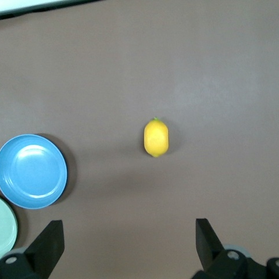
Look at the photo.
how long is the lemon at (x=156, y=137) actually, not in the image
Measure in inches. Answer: About 3.6 inches.
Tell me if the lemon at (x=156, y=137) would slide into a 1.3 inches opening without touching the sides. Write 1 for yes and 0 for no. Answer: 0
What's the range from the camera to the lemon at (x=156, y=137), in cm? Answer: About 51.5 centimeters.
